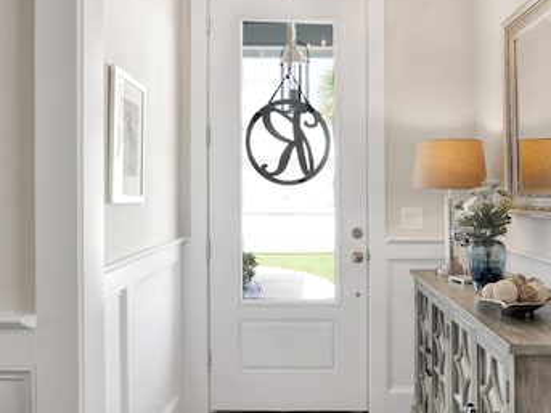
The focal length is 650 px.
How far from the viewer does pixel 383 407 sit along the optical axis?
3569 mm

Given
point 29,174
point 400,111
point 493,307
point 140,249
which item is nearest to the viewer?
point 29,174

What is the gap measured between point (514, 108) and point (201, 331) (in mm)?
2022

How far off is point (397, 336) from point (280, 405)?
0.75 meters

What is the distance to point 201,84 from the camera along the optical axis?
359 cm

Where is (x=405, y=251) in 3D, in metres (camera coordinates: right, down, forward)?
(0.72, 0.25, 3.53)

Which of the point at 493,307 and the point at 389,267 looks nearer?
the point at 493,307

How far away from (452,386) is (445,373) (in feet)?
0.37

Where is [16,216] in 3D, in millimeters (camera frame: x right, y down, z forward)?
(-517, 18, 1347)

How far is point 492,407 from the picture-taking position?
1942 millimetres

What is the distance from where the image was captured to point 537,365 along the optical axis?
1.69 meters

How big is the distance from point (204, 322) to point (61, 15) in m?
2.55

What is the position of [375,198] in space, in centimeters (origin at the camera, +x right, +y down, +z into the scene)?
(55, -4, 354)

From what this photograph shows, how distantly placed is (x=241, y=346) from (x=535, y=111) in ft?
6.65

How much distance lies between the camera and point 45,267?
1323 millimetres

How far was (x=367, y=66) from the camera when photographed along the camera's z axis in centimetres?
354

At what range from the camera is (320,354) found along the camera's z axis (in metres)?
3.63

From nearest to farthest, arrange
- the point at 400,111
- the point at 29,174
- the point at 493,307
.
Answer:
the point at 29,174, the point at 493,307, the point at 400,111

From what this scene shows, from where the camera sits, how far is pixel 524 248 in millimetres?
2777

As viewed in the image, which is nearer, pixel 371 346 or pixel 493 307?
pixel 493 307

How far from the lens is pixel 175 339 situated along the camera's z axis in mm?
3473

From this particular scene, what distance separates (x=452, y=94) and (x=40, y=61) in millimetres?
2654

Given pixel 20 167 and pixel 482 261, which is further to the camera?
pixel 482 261
